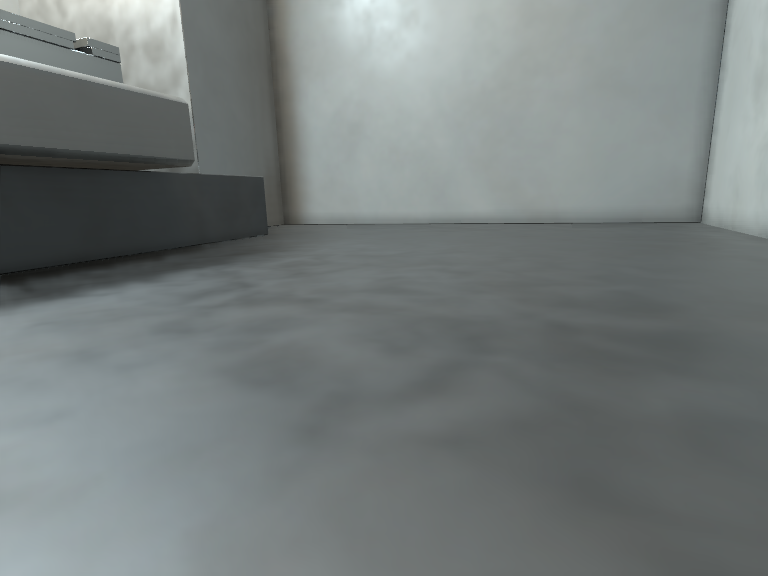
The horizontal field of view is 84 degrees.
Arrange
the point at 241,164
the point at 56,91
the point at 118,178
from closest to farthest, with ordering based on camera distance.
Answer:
the point at 56,91
the point at 118,178
the point at 241,164

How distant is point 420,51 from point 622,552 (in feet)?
4.21

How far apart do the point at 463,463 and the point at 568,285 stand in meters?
0.30

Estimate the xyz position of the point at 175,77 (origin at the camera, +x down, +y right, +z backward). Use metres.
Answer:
(-0.526, -0.521, -1.069)

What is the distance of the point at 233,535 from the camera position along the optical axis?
0.11 m

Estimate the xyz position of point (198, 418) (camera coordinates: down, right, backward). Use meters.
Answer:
(0.052, -0.074, -0.171)

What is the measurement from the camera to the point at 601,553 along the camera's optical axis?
0.334 ft

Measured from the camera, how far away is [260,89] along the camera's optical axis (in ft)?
4.28

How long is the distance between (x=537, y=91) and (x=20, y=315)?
1131 millimetres

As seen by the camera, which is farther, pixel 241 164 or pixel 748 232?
pixel 241 164

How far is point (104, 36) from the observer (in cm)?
112.8

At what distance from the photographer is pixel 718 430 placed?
152mm

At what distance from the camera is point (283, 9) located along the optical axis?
129.4 centimetres

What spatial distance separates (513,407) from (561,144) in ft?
3.54

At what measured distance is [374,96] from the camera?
124.4 cm

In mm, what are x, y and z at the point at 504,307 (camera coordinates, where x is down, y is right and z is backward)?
(15, 91, -322)

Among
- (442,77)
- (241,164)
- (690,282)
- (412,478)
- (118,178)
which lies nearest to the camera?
(412,478)

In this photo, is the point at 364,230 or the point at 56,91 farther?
the point at 364,230

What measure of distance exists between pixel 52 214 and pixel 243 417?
0.62 meters

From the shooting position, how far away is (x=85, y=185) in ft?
2.12

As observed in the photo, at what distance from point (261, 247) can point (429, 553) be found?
729 millimetres

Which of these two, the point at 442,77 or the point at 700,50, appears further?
the point at 442,77

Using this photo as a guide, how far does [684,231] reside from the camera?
830 mm
